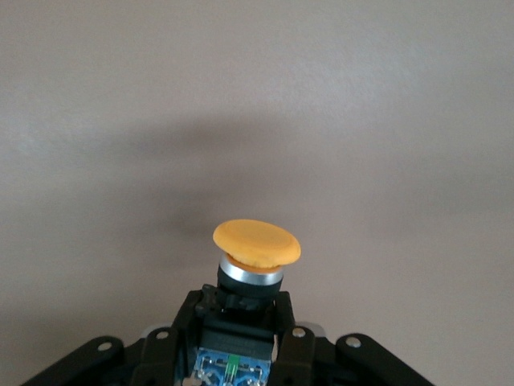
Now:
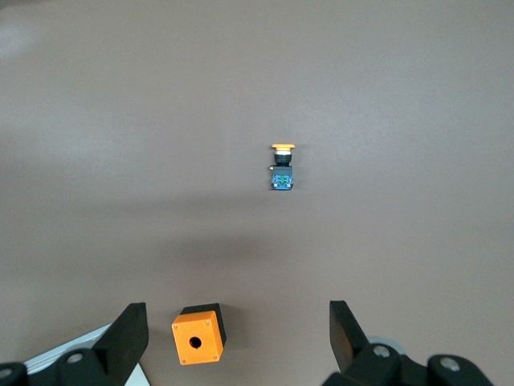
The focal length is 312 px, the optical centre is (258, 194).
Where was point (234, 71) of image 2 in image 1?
[200, 28]
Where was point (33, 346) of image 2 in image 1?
out of view
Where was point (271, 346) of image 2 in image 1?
out of view
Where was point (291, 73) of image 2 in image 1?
[311, 26]
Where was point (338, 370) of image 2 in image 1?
on the gripper
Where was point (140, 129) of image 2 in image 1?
[36, 149]
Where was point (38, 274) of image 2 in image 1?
out of view
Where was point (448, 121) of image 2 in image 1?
out of view
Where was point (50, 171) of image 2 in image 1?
out of view
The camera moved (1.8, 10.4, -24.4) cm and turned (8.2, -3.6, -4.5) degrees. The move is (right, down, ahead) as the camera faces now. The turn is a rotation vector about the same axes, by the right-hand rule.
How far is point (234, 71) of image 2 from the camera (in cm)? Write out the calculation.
Match in image 1: (200, 28)
Lens distortion: small
Without the rotation = (200, 28) rotated by (-8.2, 3.6, 4.5) degrees = (234, 80)
Parallax in y = 80 - 71 = 9 px, too small to triangulate
Estimated depth ≈ 53.5 cm
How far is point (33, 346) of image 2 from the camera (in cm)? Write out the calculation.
Match in image 1: out of view, so can't triangulate
Estimated depth ≈ 64.1 cm
